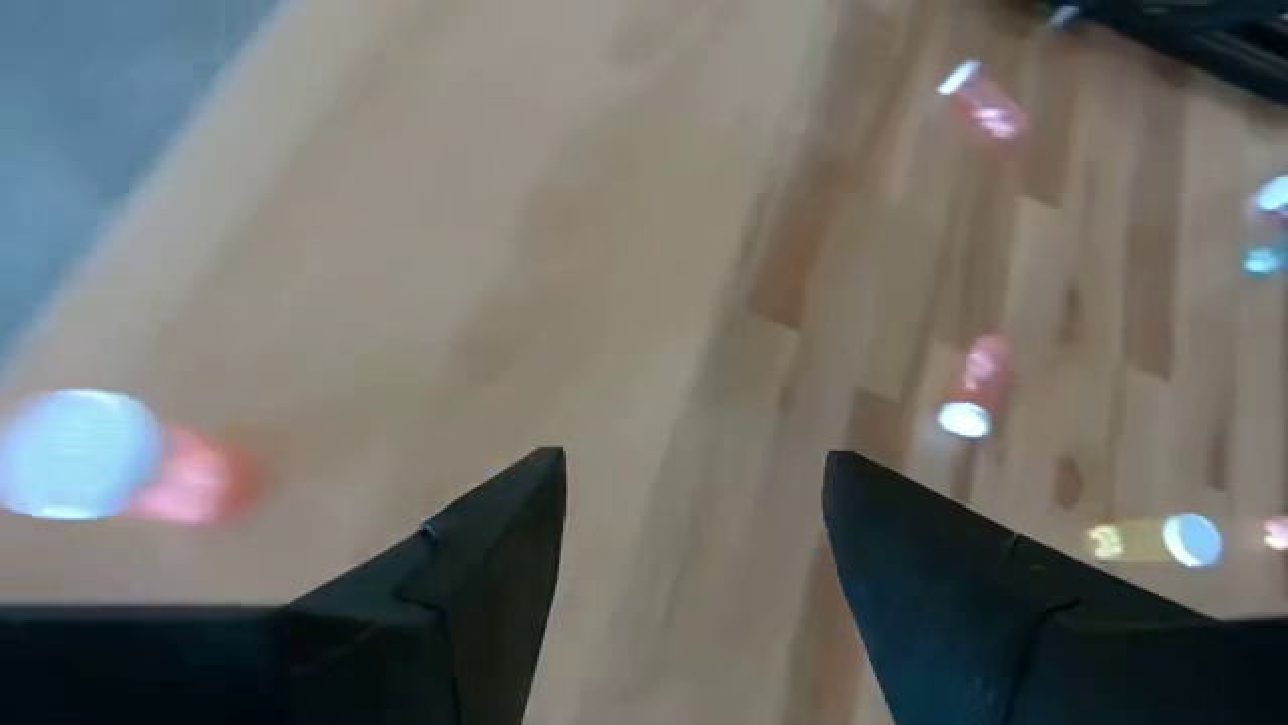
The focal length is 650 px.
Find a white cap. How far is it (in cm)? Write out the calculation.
Location: (1192, 534)
Edge pixels: (1164, 540), (1220, 540)
Size in pixels = 1220 - 1164 = 56 px
Actual size ≈ 2.9 cm
Depth = focal length × actual size / size in pixels = 650 × 2.9 / 56 = 33.7 cm
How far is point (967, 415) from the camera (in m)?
0.393
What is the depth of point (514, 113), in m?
0.245
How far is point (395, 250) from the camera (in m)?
0.221
